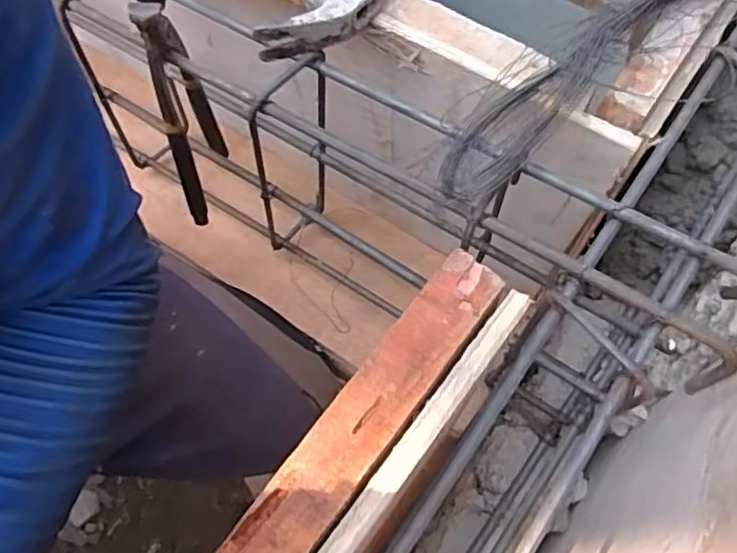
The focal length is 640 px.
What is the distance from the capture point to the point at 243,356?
0.563 metres

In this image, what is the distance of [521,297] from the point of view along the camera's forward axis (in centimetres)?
32.3

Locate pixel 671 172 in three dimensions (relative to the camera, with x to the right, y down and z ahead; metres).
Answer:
(0.284, -0.097, 0.594)

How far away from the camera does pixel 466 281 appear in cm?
32.4

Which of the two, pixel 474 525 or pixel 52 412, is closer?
pixel 52 412

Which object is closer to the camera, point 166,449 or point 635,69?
point 635,69

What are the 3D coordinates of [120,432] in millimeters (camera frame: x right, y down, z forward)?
(-208, 131, 543)

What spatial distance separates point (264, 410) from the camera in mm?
571

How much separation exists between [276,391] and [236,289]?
0.123 m

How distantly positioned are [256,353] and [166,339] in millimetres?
77

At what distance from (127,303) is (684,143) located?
20.01 inches

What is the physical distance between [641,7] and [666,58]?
39 mm

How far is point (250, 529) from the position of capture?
277mm

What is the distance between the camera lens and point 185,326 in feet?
1.808

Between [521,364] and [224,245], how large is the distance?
1.325ft

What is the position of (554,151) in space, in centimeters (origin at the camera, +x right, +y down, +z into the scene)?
(13.1, -8.8, 44.7)

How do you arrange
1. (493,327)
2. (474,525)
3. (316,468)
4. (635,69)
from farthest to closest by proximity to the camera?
(474,525), (635,69), (493,327), (316,468)

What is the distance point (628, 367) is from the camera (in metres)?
0.347

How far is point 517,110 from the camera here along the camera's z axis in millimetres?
425

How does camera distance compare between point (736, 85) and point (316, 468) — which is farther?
point (736, 85)

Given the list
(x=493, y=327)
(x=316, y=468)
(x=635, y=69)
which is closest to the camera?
(x=316, y=468)

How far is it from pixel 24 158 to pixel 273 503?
0.171m

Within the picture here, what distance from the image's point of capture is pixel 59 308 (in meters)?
0.295
